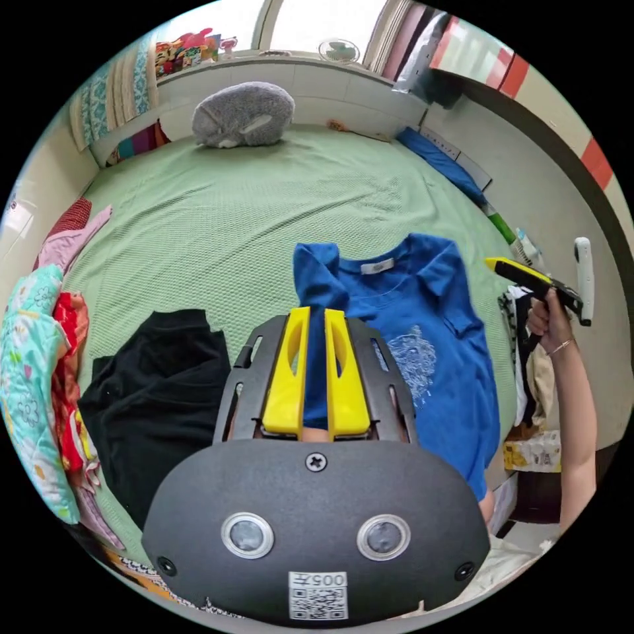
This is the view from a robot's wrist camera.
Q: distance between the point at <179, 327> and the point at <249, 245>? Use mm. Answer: Roughly 188 mm.
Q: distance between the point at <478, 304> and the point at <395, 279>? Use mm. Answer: Roughly 247 mm.
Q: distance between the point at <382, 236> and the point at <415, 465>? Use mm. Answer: Roughly 410 mm.
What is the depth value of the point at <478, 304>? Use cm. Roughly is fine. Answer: Roughly 35 cm.
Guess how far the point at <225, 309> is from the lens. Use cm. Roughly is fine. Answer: Roughly 25 cm.
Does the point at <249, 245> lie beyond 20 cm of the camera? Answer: Yes.
